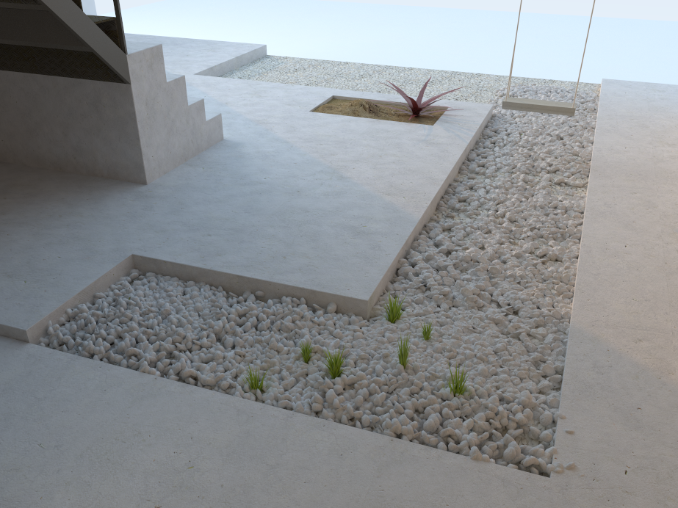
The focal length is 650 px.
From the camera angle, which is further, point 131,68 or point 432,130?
point 432,130

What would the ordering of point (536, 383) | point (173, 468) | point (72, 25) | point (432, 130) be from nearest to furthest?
point (173, 468) < point (536, 383) < point (72, 25) < point (432, 130)

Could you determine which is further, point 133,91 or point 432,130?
point 432,130

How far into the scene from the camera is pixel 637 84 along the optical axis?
648cm

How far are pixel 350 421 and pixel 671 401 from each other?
3.79 feet

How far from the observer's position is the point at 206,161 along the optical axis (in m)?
4.30

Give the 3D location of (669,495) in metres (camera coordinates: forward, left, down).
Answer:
(1.90, -1.00, 0.73)

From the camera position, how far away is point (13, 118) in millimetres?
4063

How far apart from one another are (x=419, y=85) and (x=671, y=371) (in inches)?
185

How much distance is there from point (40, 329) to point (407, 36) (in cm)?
1128

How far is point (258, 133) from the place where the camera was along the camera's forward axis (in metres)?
4.83

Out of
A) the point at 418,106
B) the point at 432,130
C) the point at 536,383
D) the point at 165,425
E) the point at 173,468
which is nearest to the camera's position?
the point at 173,468

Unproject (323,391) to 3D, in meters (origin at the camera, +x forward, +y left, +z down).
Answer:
(2.36, 0.06, 0.51)

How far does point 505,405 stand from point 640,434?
1.47 ft

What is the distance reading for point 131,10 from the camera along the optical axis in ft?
50.2

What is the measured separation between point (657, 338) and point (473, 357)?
0.78 metres

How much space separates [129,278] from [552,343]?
6.34ft

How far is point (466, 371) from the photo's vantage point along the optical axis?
2.47m

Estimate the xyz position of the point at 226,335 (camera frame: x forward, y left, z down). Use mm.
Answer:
(2666, 466, 336)

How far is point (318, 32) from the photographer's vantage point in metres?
13.0

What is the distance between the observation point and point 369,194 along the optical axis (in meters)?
3.81

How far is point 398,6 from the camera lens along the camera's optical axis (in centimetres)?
1614

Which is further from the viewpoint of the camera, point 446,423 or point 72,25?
point 72,25
